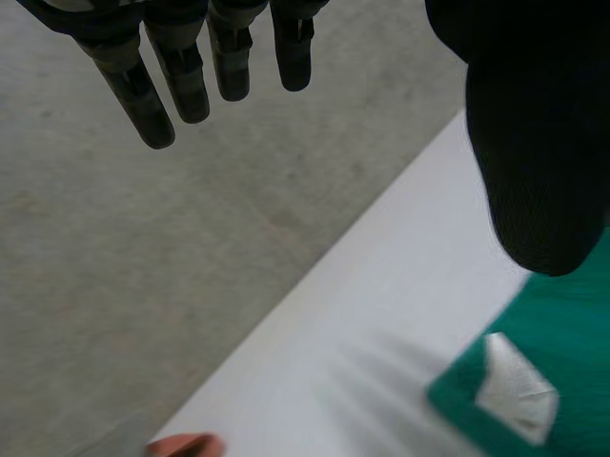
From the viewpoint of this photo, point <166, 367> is 0.631 m away.
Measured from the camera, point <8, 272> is 0.561 m away.
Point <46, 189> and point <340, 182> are 0.501 m apart.
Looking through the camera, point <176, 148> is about 0.642 m away.
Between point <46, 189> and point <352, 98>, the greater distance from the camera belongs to point <352, 98>.
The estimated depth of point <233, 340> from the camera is 0.667 m.
